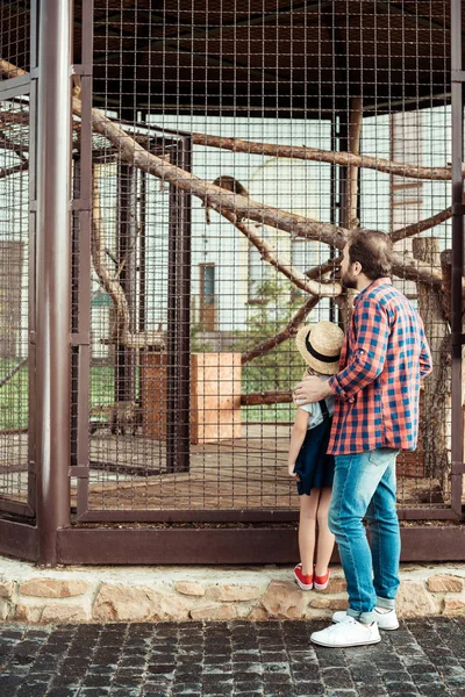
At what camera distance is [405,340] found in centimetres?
425

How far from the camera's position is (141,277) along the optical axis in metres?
7.23

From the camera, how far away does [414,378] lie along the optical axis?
4309mm

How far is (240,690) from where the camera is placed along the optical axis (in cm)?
383

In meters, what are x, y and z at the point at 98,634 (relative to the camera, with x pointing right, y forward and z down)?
(-0.67, 4.61, 1.43)

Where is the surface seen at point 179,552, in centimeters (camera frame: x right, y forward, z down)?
(-29, 503, 111)

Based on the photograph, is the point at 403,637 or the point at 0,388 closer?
the point at 403,637

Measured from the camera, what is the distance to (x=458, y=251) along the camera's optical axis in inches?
198

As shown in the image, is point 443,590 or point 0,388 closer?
point 443,590

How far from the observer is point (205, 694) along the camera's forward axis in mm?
3789

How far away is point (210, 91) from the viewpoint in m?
9.27

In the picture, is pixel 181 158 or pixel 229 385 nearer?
pixel 181 158

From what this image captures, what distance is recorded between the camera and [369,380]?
415 cm

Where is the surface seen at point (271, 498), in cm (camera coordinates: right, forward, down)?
(25, 596, 97)

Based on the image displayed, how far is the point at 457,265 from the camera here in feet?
16.5

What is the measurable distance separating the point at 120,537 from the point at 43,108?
92.6 inches

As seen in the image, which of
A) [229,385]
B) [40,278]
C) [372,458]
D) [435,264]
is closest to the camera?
[372,458]

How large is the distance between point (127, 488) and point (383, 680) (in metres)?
2.57

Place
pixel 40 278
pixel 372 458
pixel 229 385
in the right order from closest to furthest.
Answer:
pixel 372 458 → pixel 40 278 → pixel 229 385

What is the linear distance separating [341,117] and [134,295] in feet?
12.5

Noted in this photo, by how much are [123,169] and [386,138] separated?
2.91 meters

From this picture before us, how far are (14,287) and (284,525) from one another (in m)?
2.36

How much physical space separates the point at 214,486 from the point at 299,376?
633 cm
